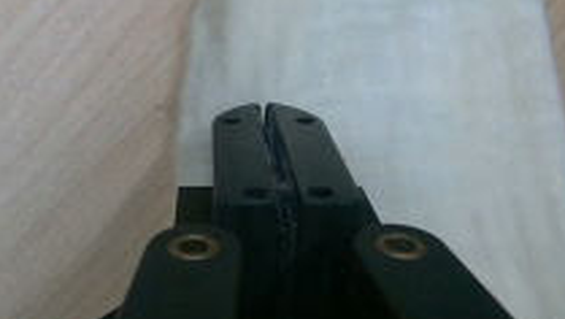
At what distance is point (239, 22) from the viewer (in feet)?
0.407

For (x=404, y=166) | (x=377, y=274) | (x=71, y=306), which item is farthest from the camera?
(x=404, y=166)

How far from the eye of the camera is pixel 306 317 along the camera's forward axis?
84 mm

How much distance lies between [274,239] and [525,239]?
0.065 meters

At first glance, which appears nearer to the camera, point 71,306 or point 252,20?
point 71,306

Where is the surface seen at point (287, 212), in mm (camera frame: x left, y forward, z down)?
(-1, 86, 8)

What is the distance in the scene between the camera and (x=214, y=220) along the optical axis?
0.080 metres

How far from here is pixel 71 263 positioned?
0.103 meters

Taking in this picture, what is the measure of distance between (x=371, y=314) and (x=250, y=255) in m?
0.019

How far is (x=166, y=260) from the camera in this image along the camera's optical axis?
7.1 centimetres

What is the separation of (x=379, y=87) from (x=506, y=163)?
3.0cm

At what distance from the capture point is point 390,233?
0.079m

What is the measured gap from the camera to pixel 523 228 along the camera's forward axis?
0.123 m

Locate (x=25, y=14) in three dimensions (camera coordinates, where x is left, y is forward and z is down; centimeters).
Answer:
(5.3, 11.5, -3.0)

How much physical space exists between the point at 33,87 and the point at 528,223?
102 millimetres

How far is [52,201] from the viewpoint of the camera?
0.347 ft

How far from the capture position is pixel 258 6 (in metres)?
0.126

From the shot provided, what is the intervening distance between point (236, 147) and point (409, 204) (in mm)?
43

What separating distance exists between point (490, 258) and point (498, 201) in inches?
0.47

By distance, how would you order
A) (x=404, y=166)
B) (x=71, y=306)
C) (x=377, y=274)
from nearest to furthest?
(x=377, y=274) < (x=71, y=306) < (x=404, y=166)

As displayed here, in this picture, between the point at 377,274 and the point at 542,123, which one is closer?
the point at 377,274

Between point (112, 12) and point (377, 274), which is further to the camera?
point (112, 12)

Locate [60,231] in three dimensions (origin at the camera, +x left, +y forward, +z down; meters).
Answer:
(0.041, 0.104, 0.013)
